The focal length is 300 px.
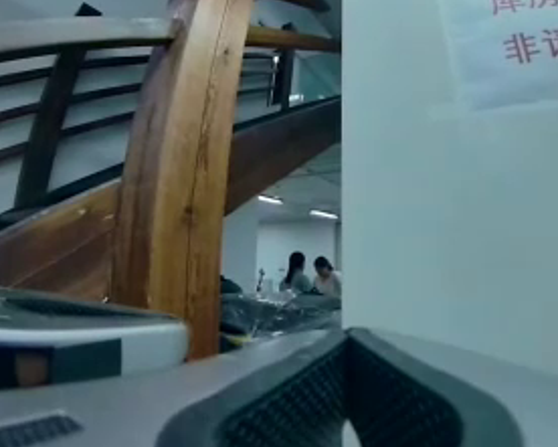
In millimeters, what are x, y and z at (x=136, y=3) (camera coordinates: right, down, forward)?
(-1024, -1397, 1700)

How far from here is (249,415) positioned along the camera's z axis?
0.07 m

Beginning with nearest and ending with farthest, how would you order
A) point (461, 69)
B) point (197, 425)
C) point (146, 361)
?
point (197, 425)
point (146, 361)
point (461, 69)

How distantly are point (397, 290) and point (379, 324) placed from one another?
0.04 meters

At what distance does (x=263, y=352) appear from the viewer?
10.1cm

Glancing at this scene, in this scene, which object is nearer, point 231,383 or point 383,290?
point 231,383

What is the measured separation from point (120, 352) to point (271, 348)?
0.243ft

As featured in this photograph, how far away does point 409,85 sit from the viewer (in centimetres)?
31.6

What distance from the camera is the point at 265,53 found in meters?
3.04

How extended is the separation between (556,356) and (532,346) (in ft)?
0.09

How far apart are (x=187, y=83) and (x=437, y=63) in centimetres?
43.6

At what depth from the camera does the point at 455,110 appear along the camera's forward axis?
11.03 inches

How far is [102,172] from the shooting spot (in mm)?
1716

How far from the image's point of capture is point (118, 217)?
1.877 ft

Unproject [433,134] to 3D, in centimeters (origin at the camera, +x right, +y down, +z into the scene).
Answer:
(16.8, -9.6, 29.5)

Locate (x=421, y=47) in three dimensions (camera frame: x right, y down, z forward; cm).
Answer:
(17.0, -21.6, 30.8)

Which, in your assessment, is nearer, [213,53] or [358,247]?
[358,247]

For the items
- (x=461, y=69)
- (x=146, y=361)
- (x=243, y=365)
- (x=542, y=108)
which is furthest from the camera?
(x=461, y=69)

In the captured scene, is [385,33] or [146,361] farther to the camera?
[385,33]

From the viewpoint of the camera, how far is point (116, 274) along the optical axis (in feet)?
1.82

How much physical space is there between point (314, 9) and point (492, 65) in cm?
110.7

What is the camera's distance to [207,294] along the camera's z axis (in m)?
0.57

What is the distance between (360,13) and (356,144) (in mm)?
210
